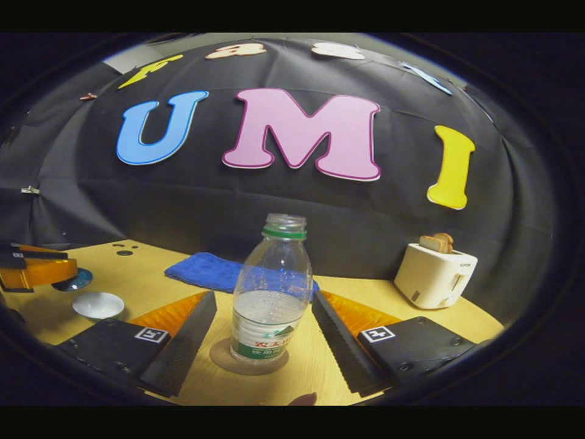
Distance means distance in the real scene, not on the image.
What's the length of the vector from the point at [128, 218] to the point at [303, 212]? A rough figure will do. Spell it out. Six hundred three millimetres
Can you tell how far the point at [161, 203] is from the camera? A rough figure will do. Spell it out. Five hundred fifty-five millimetres
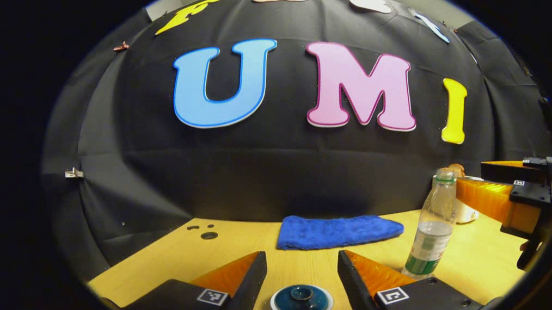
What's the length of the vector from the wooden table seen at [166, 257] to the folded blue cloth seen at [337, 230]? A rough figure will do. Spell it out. Four hundred sixty-six millimetres
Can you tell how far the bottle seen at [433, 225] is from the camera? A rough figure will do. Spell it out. One hundred thirty-eight millimetres
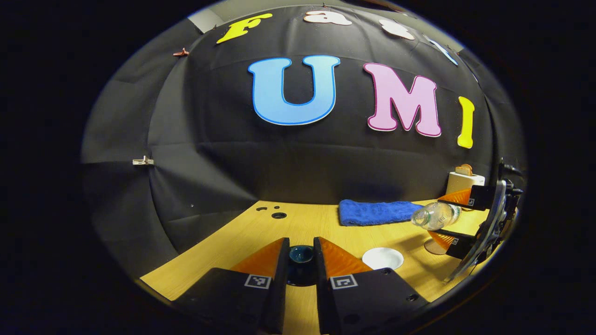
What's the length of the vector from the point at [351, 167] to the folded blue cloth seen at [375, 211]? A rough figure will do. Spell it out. Two hundred five millimetres
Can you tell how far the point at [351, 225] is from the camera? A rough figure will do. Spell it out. Four hundred eighteen millimetres
